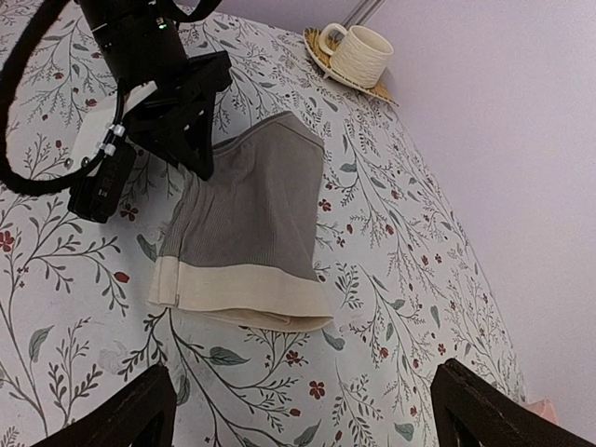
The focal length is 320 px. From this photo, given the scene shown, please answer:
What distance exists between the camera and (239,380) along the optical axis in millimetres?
214

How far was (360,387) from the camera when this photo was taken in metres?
0.27

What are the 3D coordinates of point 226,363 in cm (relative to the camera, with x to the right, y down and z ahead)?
(-5.4, 10.6, 21.5)

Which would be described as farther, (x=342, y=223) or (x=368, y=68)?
(x=368, y=68)

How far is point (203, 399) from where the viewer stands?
0.19 m

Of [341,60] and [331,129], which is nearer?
[331,129]

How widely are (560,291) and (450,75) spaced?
43.9 cm

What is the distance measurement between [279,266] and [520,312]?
0.48 m

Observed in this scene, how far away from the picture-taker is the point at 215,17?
0.44 meters

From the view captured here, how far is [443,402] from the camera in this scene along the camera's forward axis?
87 mm

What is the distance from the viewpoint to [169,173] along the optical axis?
0.27m

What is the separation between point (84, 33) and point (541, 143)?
68.3cm

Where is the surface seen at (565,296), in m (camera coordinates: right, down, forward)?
(0.451, 0.128, 0.395)

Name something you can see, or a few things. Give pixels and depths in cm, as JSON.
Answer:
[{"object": "underwear", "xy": [247, 224], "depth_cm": 26.9}]

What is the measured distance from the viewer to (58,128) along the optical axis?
217 mm

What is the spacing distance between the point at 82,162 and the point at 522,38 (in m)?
0.64

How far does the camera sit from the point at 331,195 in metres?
0.37

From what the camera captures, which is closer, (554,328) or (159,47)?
(159,47)
